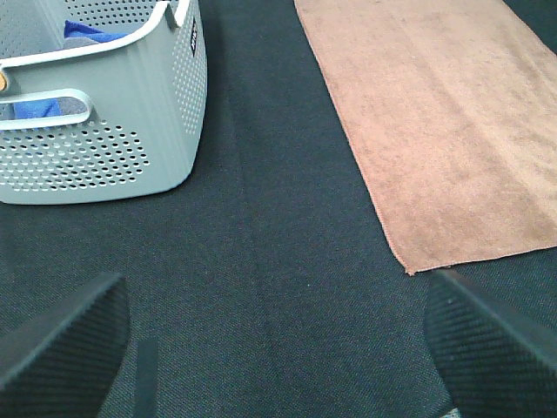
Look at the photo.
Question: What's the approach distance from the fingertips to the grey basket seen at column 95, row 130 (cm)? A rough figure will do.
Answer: about 29 cm

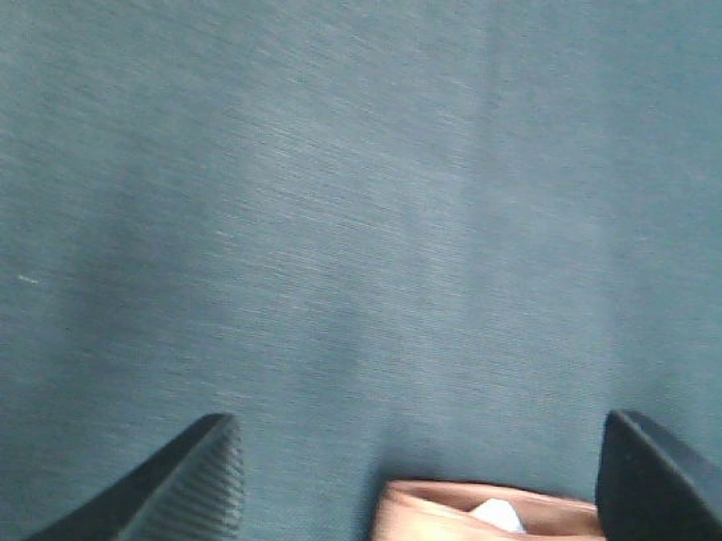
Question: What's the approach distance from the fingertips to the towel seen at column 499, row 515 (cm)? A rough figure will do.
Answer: about 15 cm

